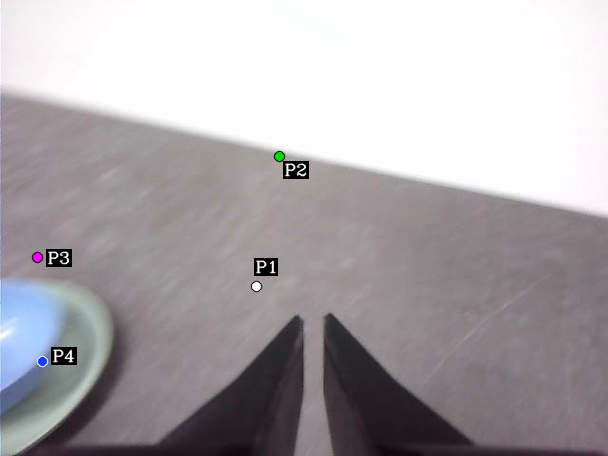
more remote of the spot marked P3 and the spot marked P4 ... spot marked P3
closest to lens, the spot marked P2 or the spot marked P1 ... spot marked P1
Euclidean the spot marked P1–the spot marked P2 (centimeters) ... 33.7
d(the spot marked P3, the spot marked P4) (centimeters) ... 21.7
